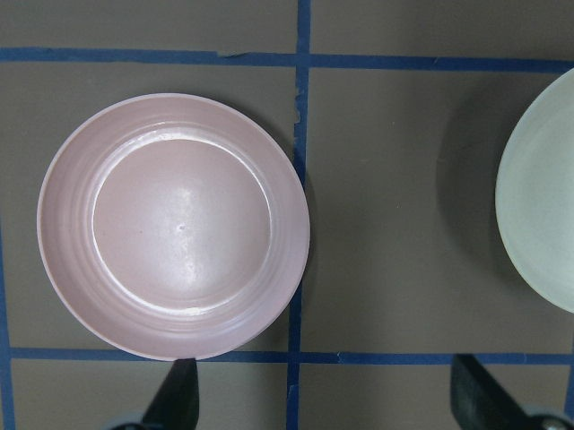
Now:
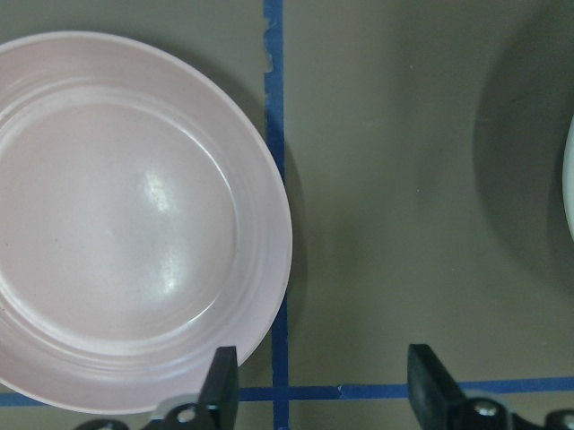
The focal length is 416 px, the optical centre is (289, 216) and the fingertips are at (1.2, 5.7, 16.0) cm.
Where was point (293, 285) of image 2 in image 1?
[307, 272]
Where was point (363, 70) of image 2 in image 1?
[361, 123]
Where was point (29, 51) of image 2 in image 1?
[140, 104]
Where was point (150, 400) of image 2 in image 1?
[200, 352]
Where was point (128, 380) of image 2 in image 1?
[185, 337]
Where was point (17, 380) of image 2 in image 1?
[106, 333]
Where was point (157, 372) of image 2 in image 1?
[205, 332]
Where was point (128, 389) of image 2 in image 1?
[184, 344]
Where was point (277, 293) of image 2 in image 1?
[296, 276]
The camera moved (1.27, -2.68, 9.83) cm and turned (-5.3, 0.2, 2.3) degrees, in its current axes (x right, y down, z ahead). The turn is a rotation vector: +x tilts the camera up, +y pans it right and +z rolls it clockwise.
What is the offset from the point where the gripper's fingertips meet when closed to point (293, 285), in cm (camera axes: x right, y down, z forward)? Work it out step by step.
Same point in image 1: (307, 272)
Lens distortion: small
With the camera's turn undone = (307, 272) rotated by (5.3, -0.2, -2.3) degrees = (307, 232)
Shift in y = 232 - 285 = -53 px
Pixels from centre = 232 - 216 = 16 px
Depth = (focal length * move down - pixels from centre * move ahead) / shift = (416 * (-2.68) - 16 * 9.83) / (-53) = (-1114.88 - 157.28) / (-53) = -1272.16 / (-53) = 24.0 cm
Right of the camera = (x - centre x) * depth / focal length = (293 - 289) * 24.0 / 416 = 0.2 cm
Down from the camera = (y - centre y) * depth / focal length = (285 - 216) * 24.0 / 416 = 4.0 cm
Offset = (right, down, depth) - fingertips = (0.2, 4.0, 24.0) - (1.2, 5.7, 16.0) = (-1.0, -1.7, 8.0) cm
Would the fingertips close on that exact spot? no
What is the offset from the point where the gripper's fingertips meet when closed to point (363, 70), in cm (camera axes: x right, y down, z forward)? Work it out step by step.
Same point in image 1: (361, 123)
Lens distortion: small
With the camera's turn undone = (361, 123) rotated by (5.3, -0.2, -2.3) degrees = (357, 79)
Shift in y = 79 - 70 = 9 px, too small to triangulate
Estimated depth ~ 21.8 cm
Right of the camera = (x - centre x) * depth / focal length = (363 - 289) * 21.8 / 416 = 3.9 cm
Down from the camera = (y - centre y) * depth / focal length = (70 - 216) * 21.8 / 416 = -7.7 cm
Offset = (right, down, depth) - fingertips = (3.9, -7.7, 21.8) - (1.2, 5.7, 16.0) = (2.7, -13.4, 5.8) cm
Would the fingertips close on that exact spot? no
